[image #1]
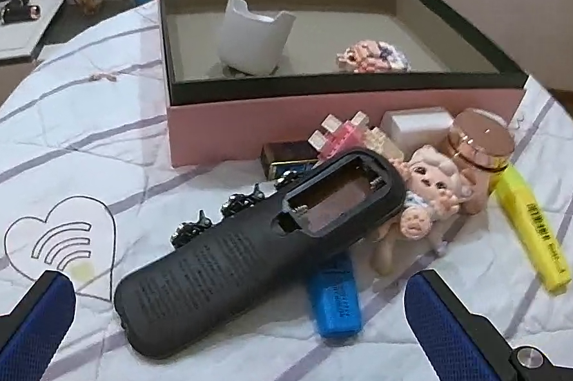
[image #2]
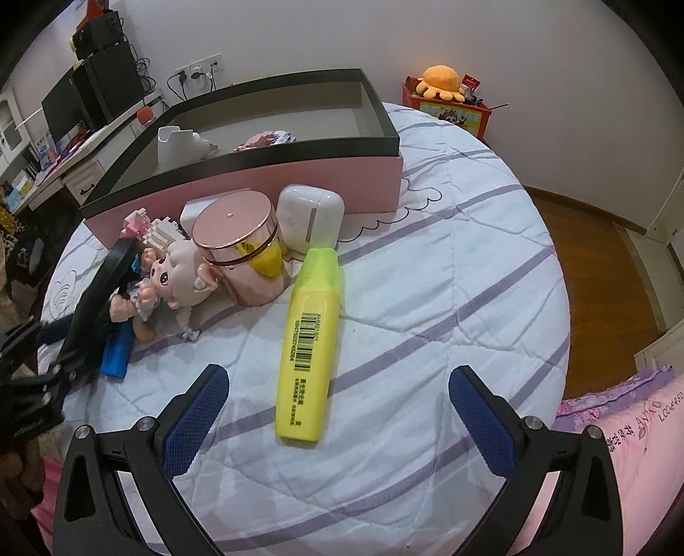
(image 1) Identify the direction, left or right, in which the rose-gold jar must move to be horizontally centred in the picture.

left

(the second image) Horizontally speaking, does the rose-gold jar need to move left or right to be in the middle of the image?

right

